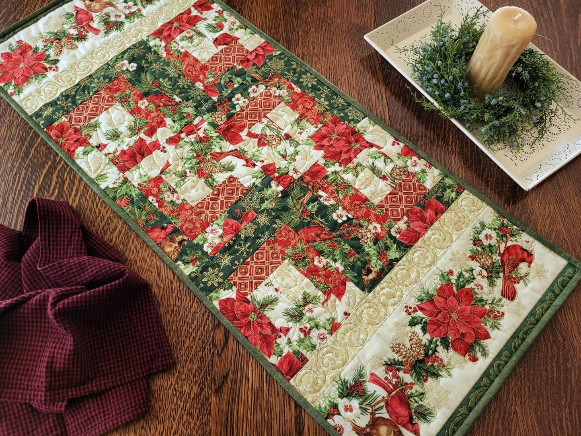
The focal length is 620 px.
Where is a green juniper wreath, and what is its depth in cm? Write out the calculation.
Location: (493, 108)
Edge pixels: (399, 48), (569, 117)
Apparent size = sqrt((569 - 399)^2 + (117 - 48)^2) = 183 px
Physical size: about 23.1 cm
Distance from the camera = focal length * physical size / apparent size = 620 * 23.1 / 183 = 78.3 cm
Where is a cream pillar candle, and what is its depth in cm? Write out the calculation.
Location: (500, 48)
Edge pixels: (477, 96), (521, 10)
Apparent size = sqrt((521 - 477)^2 + (96 - 10)^2) = 97 px
Physical size: about 11.5 cm
Distance from the camera = focal length * physical size / apparent size = 620 * 11.5 / 97 = 73.5 cm
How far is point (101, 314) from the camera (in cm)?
70.4
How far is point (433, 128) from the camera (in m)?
0.837
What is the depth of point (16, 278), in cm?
71.0
